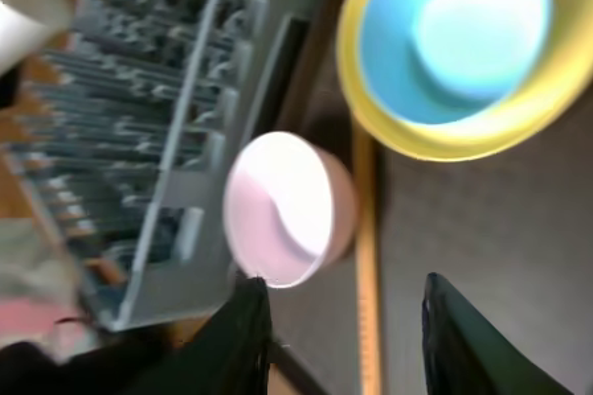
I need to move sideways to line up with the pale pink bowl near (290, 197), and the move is 1.7 in left.
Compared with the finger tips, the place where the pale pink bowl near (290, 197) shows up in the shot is higher.
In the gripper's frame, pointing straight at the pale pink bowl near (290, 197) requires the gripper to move down.
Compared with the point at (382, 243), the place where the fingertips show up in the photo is lower.
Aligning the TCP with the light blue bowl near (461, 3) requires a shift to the right.
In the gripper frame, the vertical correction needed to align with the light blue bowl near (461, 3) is 1.8 in up.
